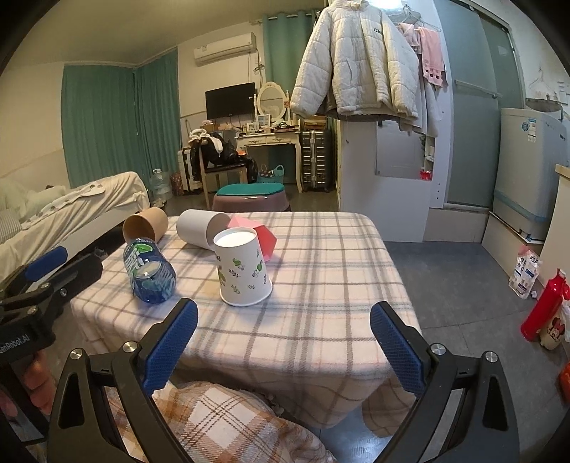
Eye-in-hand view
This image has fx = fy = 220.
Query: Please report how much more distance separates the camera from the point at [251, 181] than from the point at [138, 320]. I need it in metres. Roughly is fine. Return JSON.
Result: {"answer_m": 1.7}
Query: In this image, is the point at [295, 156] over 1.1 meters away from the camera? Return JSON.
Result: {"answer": true}
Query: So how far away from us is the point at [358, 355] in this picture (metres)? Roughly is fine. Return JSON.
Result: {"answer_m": 0.2}
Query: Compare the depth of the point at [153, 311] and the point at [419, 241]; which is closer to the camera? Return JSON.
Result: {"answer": "point at [153, 311]"}
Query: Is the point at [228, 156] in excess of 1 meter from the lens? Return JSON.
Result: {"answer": true}
